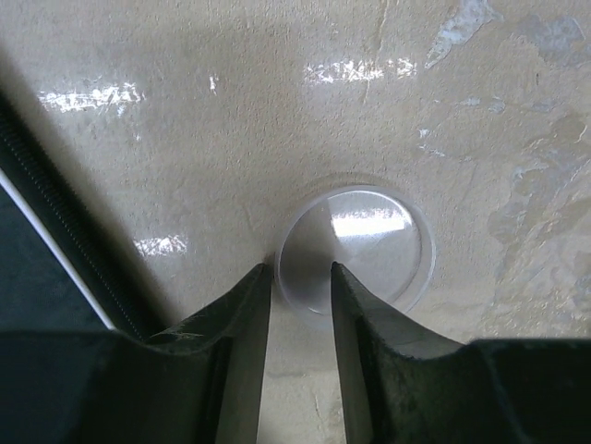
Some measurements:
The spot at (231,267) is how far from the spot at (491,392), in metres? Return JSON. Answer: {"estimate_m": 0.126}
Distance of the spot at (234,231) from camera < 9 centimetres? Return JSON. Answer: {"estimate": false}
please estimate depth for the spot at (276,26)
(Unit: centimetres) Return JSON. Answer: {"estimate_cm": 12.0}
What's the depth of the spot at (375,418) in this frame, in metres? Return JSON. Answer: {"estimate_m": 0.064}
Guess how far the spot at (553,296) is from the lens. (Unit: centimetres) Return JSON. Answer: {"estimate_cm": 17.3}
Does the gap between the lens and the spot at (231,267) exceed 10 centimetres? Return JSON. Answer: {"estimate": true}
